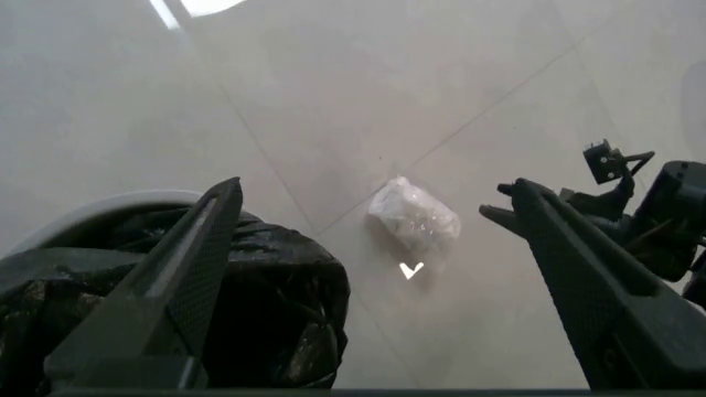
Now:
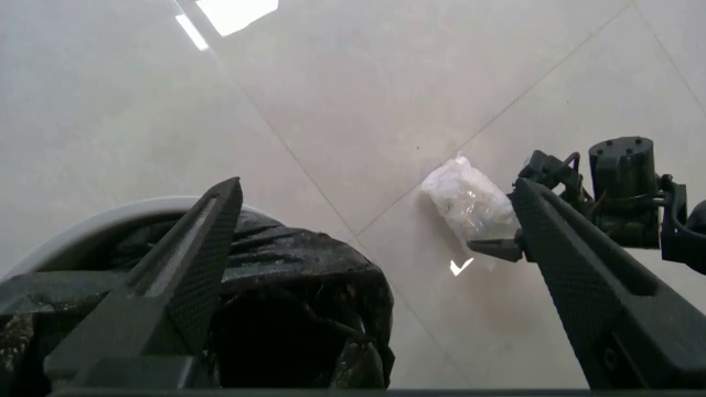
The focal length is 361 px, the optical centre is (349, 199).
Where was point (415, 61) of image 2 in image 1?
[383, 78]
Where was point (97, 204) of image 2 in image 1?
[69, 188]
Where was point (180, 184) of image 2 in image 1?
[154, 175]
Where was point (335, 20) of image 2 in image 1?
[314, 33]
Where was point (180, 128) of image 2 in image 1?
[158, 121]
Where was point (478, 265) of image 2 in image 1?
[425, 267]
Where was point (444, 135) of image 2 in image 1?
[404, 148]
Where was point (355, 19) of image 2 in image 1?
[332, 34]
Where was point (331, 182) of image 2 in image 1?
[299, 183]
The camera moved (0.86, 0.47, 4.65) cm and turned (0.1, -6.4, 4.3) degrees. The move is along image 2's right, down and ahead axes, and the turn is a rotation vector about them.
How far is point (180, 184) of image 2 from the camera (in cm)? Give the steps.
Same point in image 1: (154, 175)
Lens distortion: small
Without the rotation = (154, 175) rotated by (-0.1, 6.4, -4.3) degrees = (202, 189)
Shift in x = 202 - 180 = 22 px
Pixels from centre = 202 - 349 = -147 px
Depth = (focal length * move right - pixels from centre * move ahead) / shift = (361 * 0.86 - (-147) * 4.65) / 22 = (310.46 - (-683.55)) / 22 = 994.01 / 22 = 45.2 cm
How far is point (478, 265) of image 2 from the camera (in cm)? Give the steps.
Same point in image 1: (425, 267)
Lens distortion: small
Without the rotation = (425, 267) rotated by (-0.1, 6.4, -4.3) degrees = (473, 262)
Shift in x = 473 - 478 = -5 px, too small to triangulate
Depth ≈ 56.3 cm
